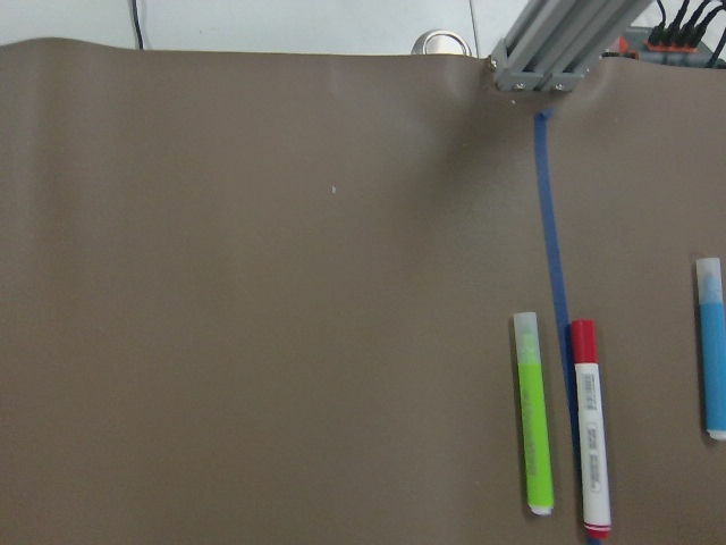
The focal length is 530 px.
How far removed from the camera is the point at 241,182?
36.8cm

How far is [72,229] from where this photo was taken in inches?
13.54

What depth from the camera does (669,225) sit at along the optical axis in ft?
1.346

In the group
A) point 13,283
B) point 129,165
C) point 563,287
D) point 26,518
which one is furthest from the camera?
point 563,287

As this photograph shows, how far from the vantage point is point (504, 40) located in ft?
1.283

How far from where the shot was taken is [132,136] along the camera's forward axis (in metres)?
0.363

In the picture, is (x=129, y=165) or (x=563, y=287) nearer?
(x=129, y=165)

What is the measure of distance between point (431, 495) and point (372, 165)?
9.07 inches

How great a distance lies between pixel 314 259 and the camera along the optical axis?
0.363 meters

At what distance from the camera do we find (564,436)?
36.3 cm

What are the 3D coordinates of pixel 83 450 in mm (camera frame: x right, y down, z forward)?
(-169, 106, 317)

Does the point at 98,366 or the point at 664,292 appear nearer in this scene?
the point at 98,366

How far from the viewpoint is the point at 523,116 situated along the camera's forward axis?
1.347 ft

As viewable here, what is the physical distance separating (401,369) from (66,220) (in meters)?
0.242

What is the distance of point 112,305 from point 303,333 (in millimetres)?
123

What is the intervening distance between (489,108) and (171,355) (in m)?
0.294

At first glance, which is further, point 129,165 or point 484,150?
point 484,150

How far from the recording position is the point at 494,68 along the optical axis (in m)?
0.405

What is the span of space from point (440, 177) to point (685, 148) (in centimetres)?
21.2

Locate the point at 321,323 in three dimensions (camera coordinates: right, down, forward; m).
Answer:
(-0.028, 0.032, 0.355)

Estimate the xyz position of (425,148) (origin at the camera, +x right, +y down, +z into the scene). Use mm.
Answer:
(47, -95, 394)

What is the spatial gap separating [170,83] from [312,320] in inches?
7.79

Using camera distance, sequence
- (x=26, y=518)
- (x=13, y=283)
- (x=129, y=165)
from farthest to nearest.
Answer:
(x=129, y=165)
(x=13, y=283)
(x=26, y=518)
